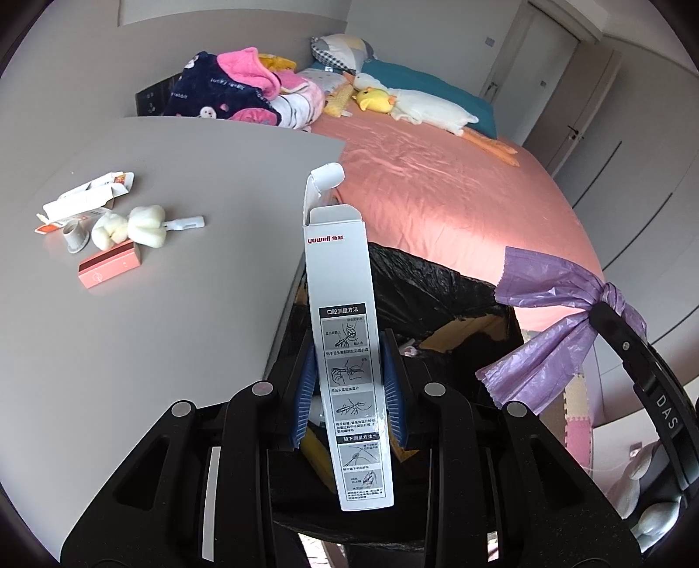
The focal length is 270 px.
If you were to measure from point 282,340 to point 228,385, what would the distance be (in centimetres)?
5.4

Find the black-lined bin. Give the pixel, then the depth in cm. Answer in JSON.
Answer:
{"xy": [437, 289], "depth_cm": 40.6}

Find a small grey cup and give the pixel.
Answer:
(74, 236)

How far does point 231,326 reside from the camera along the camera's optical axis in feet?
0.609

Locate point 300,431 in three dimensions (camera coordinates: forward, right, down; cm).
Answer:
(7.0, -1.5, 4.6)

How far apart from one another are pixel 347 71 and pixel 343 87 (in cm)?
28.2

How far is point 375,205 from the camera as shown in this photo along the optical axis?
81.3cm

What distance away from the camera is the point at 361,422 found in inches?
3.99

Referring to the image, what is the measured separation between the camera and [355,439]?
100 millimetres

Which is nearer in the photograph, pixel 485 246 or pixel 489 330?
pixel 489 330

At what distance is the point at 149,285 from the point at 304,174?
21.5 centimetres

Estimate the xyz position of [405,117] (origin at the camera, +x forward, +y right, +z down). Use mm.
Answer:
(1264, 295, -873)

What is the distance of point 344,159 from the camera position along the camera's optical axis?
854mm

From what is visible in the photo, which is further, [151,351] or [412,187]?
[412,187]

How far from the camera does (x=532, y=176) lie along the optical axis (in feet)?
4.440

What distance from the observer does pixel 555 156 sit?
1903mm

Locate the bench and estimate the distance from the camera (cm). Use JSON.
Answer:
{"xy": [153, 306], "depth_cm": 17.4}

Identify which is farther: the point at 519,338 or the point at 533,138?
the point at 533,138

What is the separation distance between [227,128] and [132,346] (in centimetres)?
34.6

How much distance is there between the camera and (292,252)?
238 millimetres

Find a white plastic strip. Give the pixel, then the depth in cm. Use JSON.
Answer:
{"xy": [184, 224], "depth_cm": 21.4}
